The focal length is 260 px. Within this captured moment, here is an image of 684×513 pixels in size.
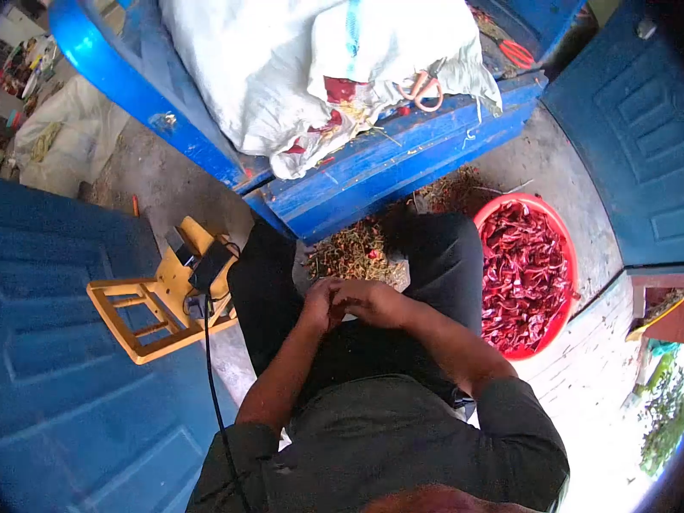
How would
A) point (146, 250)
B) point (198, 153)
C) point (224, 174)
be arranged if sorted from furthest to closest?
1. point (146, 250)
2. point (224, 174)
3. point (198, 153)

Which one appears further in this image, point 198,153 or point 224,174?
point 224,174

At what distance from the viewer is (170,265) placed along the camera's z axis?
706mm

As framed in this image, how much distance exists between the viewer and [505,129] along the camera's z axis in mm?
653

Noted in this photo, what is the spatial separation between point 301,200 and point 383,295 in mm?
235

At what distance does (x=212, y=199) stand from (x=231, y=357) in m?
0.70

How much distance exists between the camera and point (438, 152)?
23.52 inches

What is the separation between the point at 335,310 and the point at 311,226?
0.23 m

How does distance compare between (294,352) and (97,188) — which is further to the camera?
(97,188)

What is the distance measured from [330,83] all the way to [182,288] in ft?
2.33

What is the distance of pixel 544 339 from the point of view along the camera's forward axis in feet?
2.66

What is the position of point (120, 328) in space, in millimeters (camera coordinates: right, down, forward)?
(-509, 170, 430)

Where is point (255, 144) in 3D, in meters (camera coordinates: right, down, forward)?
(-0.144, -0.192, 0.402)

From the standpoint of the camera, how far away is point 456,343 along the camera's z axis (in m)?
0.40

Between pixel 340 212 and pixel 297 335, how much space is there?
0.32m

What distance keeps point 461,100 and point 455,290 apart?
1.349ft

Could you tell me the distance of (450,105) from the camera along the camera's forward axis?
1.477 feet

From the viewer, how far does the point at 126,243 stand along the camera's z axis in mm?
836

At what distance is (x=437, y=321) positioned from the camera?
1.394 ft

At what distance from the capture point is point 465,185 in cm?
102.4

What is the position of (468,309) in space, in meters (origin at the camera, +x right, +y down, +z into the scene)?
(0.271, 0.113, 0.507)

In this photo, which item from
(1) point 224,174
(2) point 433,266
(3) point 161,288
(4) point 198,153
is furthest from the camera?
(3) point 161,288
